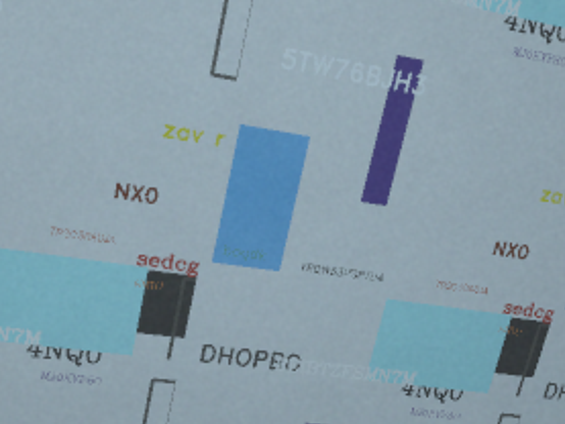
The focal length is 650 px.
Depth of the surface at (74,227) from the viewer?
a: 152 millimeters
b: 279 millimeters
a

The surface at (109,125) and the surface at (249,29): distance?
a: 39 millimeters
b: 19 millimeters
a

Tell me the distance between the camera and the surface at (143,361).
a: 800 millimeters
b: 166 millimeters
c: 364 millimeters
b

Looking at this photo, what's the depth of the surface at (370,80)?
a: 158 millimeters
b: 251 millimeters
a

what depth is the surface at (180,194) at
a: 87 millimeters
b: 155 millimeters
b

